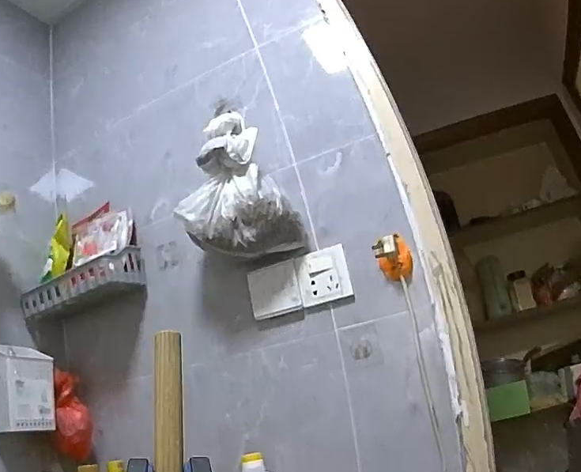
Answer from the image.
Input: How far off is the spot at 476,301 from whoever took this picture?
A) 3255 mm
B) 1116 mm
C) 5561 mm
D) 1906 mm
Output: D
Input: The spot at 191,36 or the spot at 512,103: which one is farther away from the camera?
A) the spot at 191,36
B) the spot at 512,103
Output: B
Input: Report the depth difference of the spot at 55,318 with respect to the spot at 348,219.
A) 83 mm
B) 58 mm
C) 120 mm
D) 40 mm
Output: C
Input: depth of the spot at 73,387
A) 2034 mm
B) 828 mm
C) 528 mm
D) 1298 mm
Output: B
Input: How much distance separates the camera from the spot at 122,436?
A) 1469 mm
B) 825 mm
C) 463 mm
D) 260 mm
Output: B
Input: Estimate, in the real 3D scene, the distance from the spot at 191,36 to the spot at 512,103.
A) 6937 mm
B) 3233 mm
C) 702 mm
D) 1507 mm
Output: D
